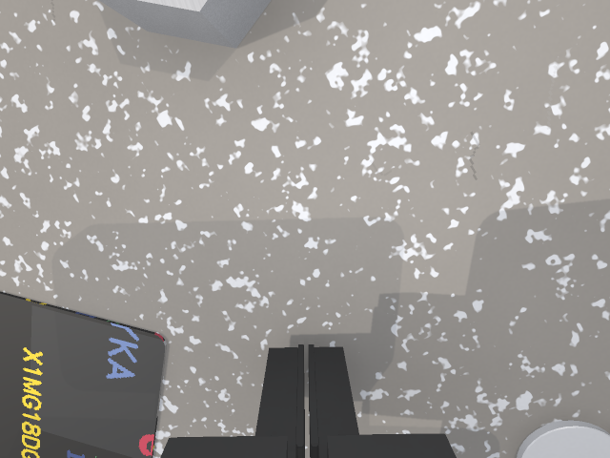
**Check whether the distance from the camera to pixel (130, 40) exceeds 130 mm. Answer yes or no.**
No

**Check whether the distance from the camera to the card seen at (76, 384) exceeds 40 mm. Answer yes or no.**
Yes

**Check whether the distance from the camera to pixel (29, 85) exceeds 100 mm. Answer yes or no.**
No

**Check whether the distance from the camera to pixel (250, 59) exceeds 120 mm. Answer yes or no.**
No

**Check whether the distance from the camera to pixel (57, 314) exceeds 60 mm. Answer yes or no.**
Yes

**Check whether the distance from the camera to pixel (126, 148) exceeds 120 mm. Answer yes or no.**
No

